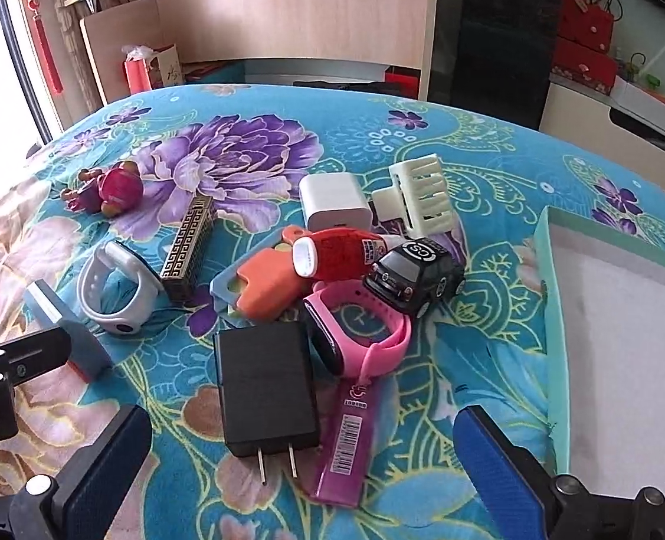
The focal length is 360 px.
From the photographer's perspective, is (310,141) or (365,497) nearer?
(365,497)

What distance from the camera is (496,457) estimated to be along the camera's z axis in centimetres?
7.8

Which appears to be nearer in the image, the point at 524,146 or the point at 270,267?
the point at 270,267

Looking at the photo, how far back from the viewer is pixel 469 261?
232 millimetres

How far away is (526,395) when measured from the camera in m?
0.161

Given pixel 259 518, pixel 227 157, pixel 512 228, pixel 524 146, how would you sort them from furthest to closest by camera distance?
1. pixel 524 146
2. pixel 227 157
3. pixel 512 228
4. pixel 259 518

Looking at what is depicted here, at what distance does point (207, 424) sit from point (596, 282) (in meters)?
0.270

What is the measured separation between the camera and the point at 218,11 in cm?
122.8

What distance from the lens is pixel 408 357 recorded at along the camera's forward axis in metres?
0.178

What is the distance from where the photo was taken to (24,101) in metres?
1.031

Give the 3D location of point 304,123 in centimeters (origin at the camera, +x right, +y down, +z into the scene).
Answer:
(-2.7, -15.5, 36.0)

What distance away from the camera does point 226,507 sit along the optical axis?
0.121 metres

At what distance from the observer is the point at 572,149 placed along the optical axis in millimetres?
355

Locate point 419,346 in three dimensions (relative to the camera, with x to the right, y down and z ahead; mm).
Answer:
(46, 39, 183)

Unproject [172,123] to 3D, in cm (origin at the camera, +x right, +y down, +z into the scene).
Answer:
(-18.9, -18.3, 38.3)

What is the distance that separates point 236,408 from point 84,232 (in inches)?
8.91

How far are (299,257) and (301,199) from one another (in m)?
0.071

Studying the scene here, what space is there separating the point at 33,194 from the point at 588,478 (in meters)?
0.500

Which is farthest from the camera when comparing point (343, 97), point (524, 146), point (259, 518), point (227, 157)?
point (343, 97)

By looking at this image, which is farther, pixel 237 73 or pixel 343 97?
pixel 237 73

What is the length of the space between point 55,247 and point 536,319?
1.173 ft

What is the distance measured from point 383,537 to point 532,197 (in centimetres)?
28.6

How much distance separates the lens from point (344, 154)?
313mm
